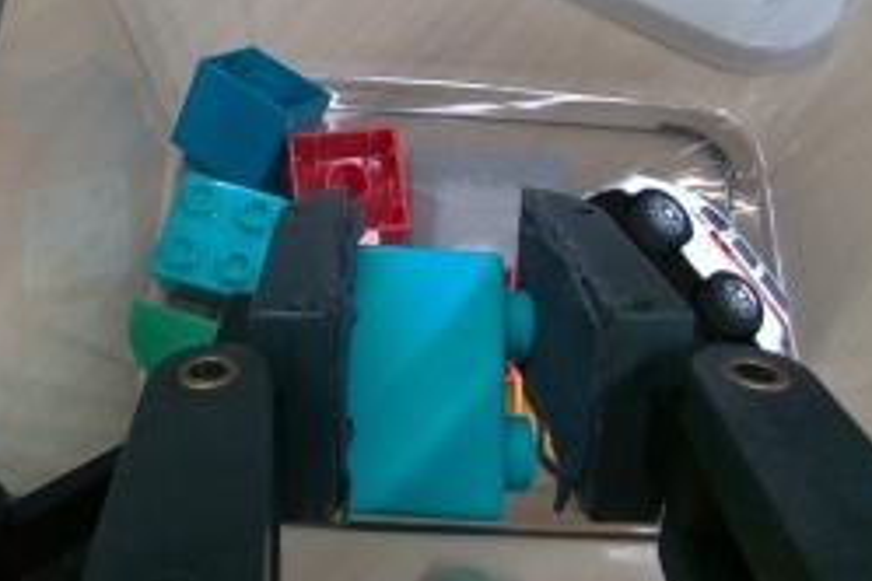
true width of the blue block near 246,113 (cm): 3.1
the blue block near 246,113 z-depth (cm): 21.6
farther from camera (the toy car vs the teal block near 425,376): toy car
